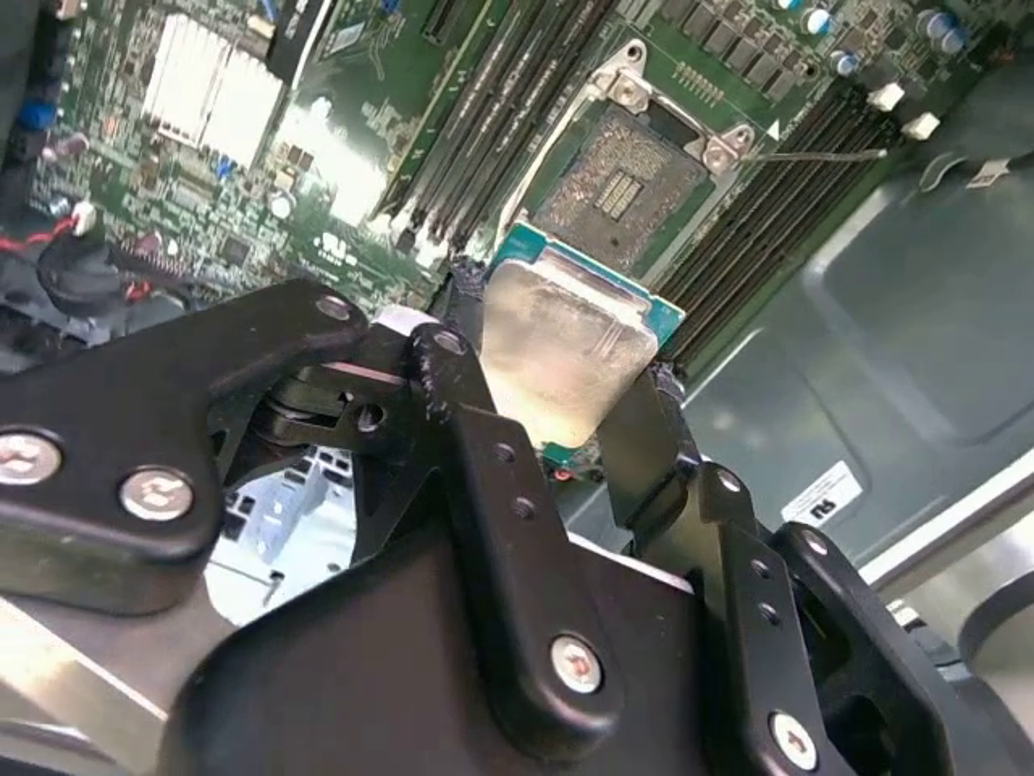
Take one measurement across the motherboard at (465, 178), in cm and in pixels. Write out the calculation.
True size ≈ 35.8 cm
Edge pixels: (36, 178), (878, 178)
Size in the image = 878 - 36 = 842 px
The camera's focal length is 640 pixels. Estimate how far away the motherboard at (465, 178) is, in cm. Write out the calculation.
Distance from the camera = focal length · true size / size in the image = 640 · 35.8 / 842 = 27.2 cm
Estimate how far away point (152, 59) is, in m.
0.244
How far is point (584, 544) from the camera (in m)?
0.088
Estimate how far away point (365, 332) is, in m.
0.107
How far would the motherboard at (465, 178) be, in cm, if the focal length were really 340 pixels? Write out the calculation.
Distance from the camera = focal length · true size / size in the image = 340 · 35.8 / 842 = 14.5 cm
